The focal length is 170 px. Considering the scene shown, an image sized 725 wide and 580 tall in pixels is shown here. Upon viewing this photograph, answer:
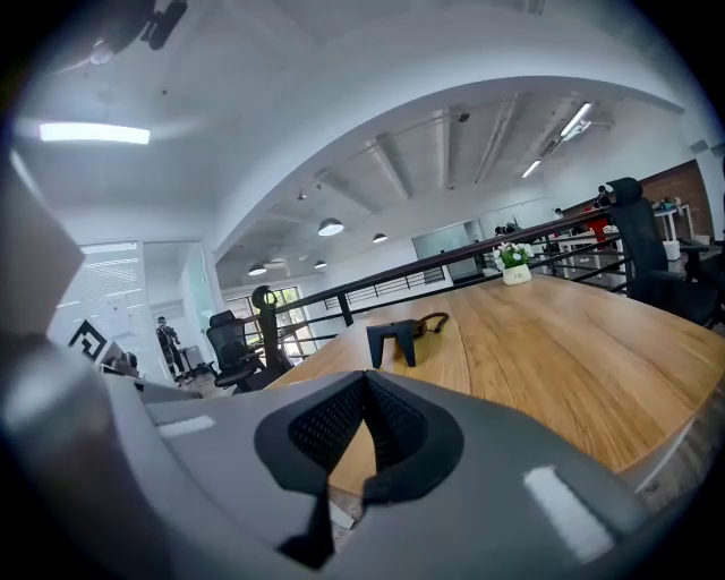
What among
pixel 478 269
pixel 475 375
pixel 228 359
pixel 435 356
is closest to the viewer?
pixel 475 375

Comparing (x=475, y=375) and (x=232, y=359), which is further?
(x=232, y=359)

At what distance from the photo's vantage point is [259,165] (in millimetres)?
1652

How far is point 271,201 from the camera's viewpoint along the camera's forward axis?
1.737 m

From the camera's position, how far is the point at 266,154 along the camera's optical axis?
1.590 meters

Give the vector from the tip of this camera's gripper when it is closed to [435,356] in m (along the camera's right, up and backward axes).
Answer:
(0.175, -0.116, -0.280)

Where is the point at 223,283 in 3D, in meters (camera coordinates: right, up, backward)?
(-4.209, 0.095, -4.228)

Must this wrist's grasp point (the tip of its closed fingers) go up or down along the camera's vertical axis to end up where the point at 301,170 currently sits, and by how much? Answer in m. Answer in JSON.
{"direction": "up", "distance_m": 1.205}

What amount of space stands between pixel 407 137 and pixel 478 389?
4417 mm

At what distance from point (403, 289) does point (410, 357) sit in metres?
6.625

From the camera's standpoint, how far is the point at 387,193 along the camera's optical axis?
526.4 cm

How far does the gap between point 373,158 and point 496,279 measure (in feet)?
13.191

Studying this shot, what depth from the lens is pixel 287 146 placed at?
145.1cm

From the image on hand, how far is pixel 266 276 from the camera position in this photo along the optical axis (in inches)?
210.01

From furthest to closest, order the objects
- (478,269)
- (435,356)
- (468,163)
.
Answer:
(478,269)
(468,163)
(435,356)

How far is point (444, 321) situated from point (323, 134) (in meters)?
1.813

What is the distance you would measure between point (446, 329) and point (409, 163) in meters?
4.959

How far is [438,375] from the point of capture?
1.020 ft

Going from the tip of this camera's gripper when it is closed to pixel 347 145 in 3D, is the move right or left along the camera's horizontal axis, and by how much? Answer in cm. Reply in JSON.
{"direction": "left", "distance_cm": 16.9}

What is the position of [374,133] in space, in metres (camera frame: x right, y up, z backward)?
(0.071, 1.370, -1.228)

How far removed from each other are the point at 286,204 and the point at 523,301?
4.877 metres

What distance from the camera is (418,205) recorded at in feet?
19.466

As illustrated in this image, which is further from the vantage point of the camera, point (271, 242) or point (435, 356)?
point (271, 242)

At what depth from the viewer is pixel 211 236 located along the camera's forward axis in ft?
7.300

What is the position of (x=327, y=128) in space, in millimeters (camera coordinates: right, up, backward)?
(-355, 1462, -1234)

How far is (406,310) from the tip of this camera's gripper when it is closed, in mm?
809

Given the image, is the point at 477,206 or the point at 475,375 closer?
the point at 475,375
